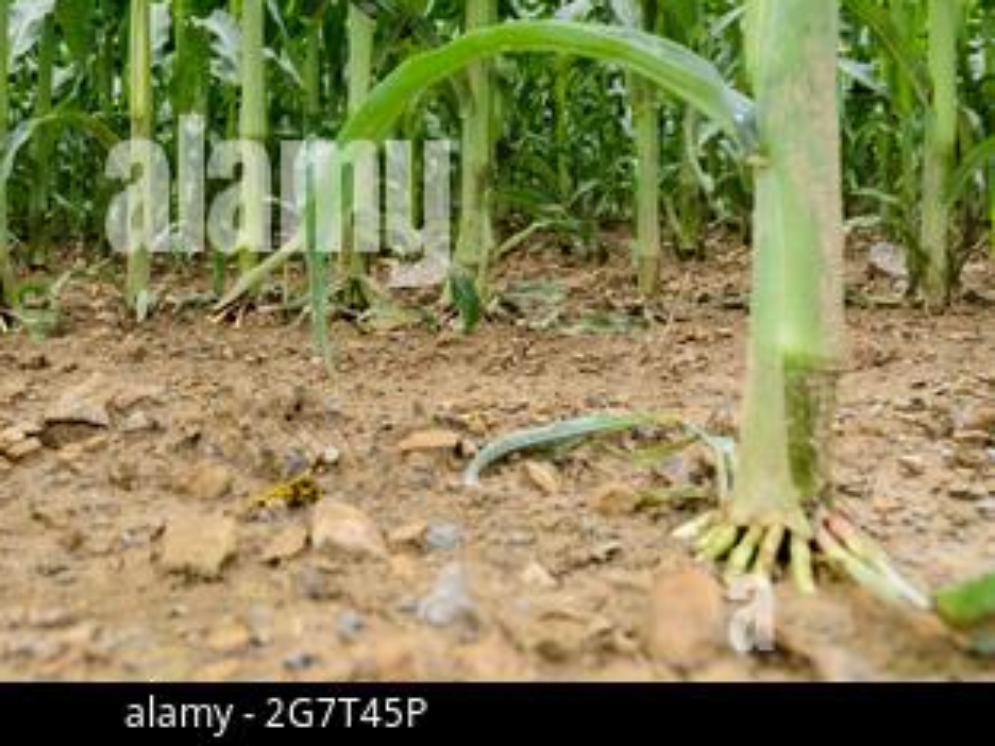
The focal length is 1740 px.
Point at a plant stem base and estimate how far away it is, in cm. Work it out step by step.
Position in the image: (798, 553)
Edges: (677, 530), (926, 597)
Size in pixels = sqrt((926 - 677)**2 + (597 - 530)**2) = 258 px
Actual size ~ 7.6 cm
Distance from the camera = focal length * actual size / size in pixels = 1740 * 7.6 / 258 = 51.3 cm
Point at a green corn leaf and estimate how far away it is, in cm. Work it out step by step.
Position in the image: (572, 43)
Edges: (352, 113), (741, 94)
Size in pixels = sqrt((741 - 352)**2 + (113 - 94)**2) = 389 px
Actual size ~ 11.9 cm
Distance from the camera = focal length * actual size / size in pixels = 1740 * 11.9 / 389 = 53.2 cm
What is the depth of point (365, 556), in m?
0.54
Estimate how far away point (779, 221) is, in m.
0.51
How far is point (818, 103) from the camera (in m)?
0.52
